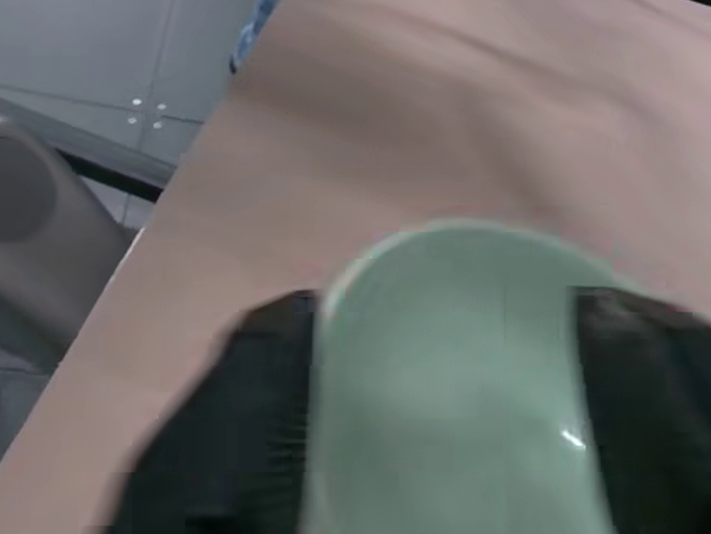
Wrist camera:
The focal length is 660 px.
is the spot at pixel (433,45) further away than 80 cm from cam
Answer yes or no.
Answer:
No
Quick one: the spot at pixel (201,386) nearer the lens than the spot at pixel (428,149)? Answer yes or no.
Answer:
Yes
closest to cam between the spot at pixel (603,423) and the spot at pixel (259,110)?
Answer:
spot at pixel (603,423)
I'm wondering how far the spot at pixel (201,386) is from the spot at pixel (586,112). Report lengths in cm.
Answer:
29.6
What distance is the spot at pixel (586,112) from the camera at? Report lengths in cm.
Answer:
32.4
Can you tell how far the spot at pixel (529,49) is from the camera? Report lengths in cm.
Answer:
33.3
